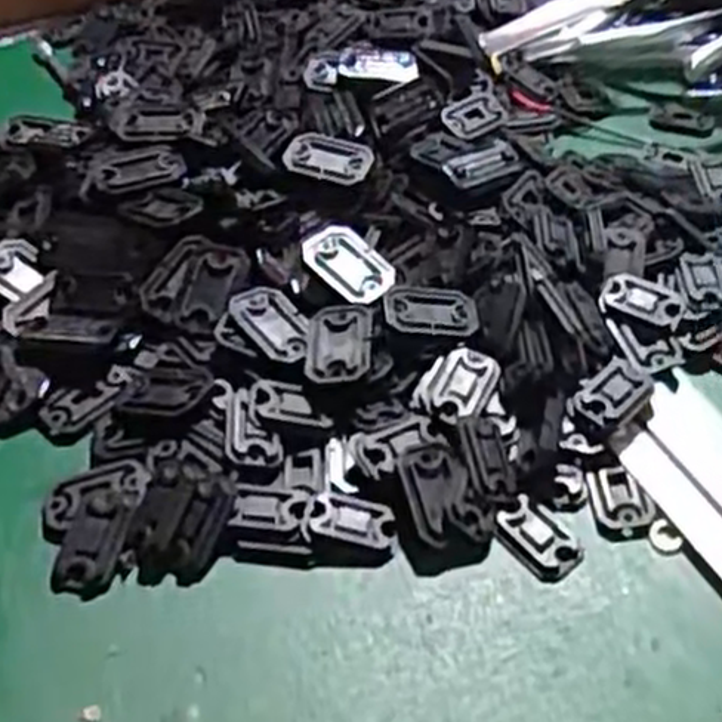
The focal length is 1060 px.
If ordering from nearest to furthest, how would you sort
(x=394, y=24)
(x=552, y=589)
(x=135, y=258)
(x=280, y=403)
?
(x=552, y=589) < (x=280, y=403) < (x=135, y=258) < (x=394, y=24)

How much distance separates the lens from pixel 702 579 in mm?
400

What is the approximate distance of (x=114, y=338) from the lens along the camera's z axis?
0.48 metres

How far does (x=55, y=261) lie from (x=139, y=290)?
5.1cm

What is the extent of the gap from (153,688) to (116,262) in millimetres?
195

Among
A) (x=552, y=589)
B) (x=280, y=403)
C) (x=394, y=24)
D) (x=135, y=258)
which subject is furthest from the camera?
(x=394, y=24)

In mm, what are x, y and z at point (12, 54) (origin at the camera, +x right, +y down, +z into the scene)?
(-214, -191, 669)

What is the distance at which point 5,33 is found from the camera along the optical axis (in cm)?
66.8

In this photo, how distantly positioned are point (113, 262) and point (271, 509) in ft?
0.49

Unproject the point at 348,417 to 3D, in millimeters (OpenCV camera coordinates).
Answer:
(-4, 23, 444)

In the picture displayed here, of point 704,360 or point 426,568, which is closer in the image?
point 426,568

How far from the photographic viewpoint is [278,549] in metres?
0.42

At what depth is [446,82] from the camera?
561 mm

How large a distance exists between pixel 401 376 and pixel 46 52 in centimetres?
36.0

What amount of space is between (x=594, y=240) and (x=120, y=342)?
217 mm

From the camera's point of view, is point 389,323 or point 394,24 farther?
point 394,24

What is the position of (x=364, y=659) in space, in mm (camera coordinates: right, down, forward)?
(3, 104, 393)

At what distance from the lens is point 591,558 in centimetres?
40.8

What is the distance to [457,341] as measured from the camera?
0.46 metres

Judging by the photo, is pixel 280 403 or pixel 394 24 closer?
pixel 280 403

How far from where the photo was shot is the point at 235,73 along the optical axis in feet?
1.90

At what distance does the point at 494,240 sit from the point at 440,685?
7.94 inches

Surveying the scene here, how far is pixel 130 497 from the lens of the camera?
430mm
